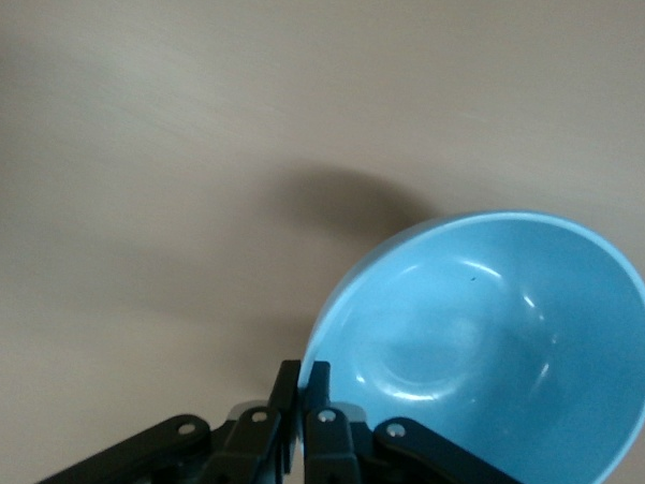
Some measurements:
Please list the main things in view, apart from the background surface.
A blue bowl and a black gripper
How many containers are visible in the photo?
One
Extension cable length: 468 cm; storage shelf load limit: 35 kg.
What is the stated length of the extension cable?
The stated length of the extension cable is 468 cm.
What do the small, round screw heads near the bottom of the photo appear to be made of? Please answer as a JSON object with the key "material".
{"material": "metal"}
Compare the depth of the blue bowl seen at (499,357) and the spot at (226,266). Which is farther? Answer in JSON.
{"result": "spot at (226,266)"}
